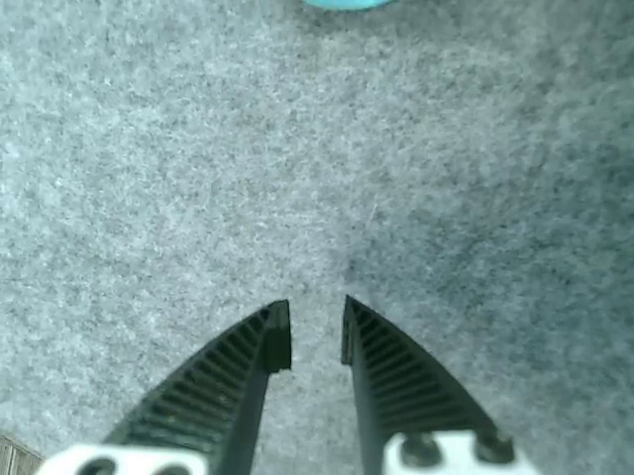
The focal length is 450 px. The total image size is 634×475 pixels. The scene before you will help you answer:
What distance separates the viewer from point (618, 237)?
0.119 metres

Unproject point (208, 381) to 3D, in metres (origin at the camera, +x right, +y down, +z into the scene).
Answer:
(-0.023, 0.031, 0.096)

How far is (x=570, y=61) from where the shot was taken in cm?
11.6

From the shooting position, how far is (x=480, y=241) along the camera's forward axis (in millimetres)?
129

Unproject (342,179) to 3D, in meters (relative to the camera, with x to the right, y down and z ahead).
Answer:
(0.008, -0.018, 0.138)

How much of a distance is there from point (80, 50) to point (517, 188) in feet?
0.497

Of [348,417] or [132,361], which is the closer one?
[348,417]

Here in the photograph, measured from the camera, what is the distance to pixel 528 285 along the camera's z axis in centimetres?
12.7

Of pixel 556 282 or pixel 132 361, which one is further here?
pixel 132 361

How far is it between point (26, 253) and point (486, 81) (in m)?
0.179

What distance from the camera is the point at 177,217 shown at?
157 millimetres

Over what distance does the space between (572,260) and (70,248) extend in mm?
172

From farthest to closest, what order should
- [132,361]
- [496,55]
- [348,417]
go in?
[132,361]
[348,417]
[496,55]

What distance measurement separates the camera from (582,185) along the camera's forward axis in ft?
0.392

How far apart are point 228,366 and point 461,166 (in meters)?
0.083

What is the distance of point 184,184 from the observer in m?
0.154

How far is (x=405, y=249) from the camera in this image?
136mm
